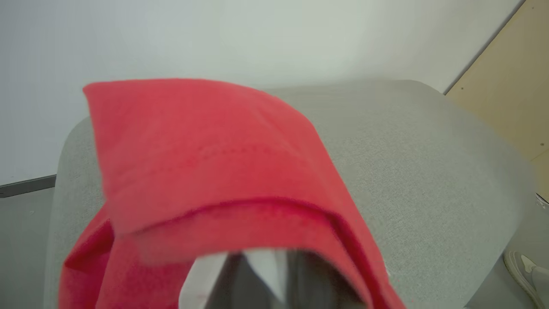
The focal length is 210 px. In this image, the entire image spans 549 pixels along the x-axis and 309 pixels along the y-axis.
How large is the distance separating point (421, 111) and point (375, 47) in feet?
0.725

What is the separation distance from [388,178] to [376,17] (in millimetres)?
414

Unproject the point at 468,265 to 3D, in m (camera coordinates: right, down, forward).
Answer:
(0.267, 0.155, 0.285)

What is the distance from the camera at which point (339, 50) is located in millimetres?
558

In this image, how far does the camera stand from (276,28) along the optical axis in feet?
1.500

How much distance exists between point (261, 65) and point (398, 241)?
45.5 centimetres

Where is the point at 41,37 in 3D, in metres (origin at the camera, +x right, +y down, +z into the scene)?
(-0.383, -0.190, 0.322)

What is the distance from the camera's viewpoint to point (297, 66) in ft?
1.828

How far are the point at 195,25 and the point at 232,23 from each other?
71 mm

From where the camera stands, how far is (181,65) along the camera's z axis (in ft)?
1.476

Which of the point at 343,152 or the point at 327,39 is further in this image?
the point at 327,39

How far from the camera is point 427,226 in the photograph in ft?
1.027

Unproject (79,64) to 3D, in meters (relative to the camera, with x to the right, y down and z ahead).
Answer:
(-0.360, -0.165, 0.375)

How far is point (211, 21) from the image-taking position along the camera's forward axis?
40.2 cm

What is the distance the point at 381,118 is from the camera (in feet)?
1.530

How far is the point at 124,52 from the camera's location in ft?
1.275

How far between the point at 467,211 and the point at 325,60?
45.2cm

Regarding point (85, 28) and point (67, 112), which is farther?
point (67, 112)

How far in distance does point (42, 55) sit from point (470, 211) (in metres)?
0.775

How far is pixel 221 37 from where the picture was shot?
1.422 ft

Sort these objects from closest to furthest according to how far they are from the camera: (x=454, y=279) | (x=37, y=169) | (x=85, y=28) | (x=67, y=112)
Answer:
(x=454, y=279) → (x=85, y=28) → (x=67, y=112) → (x=37, y=169)

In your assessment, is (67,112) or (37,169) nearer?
(67,112)

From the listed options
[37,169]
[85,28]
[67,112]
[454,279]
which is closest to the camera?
[454,279]
